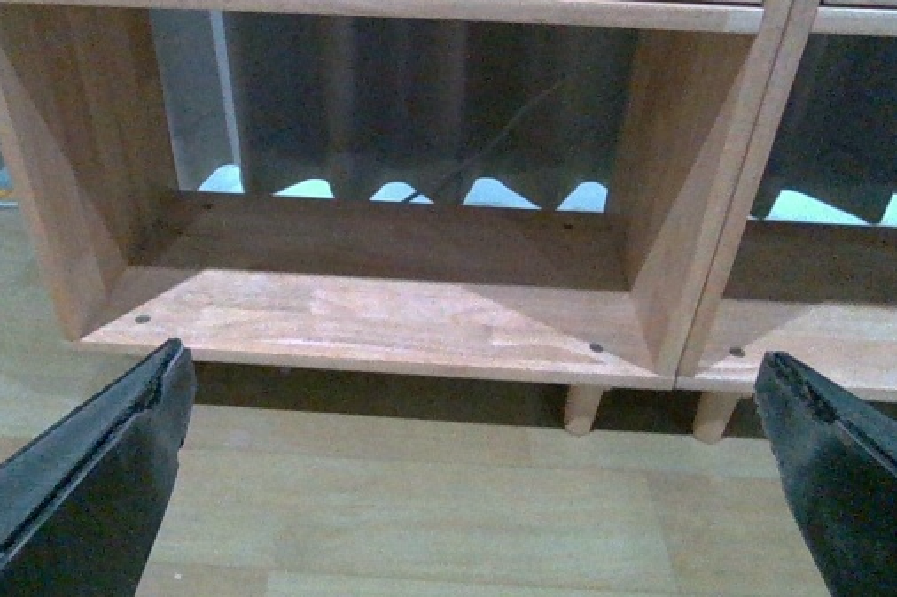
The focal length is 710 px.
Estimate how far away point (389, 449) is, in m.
0.730
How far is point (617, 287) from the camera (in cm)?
76.5
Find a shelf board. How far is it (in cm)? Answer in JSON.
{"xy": [307, 284], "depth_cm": 77.3}
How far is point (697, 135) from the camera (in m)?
0.572
